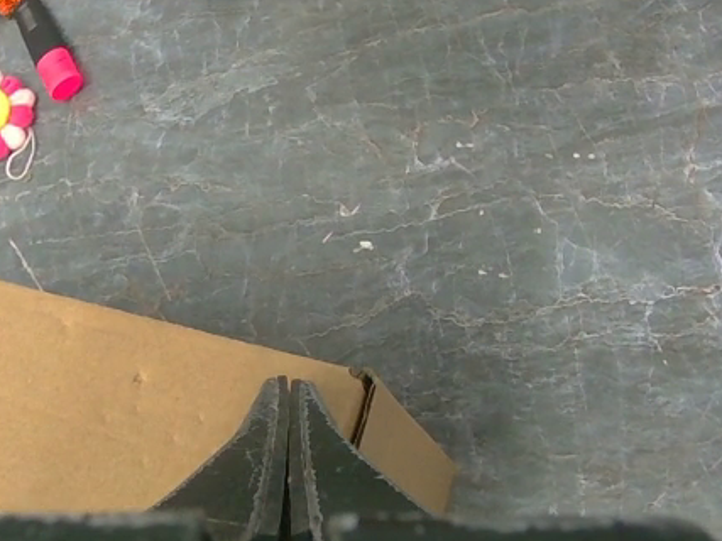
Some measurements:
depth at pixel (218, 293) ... 380 millimeters
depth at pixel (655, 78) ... 355 millimeters
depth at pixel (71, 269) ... 414 millimeters
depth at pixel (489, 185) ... 359 millimeters
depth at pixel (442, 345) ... 337 millimeters
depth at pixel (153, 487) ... 151 millimeters
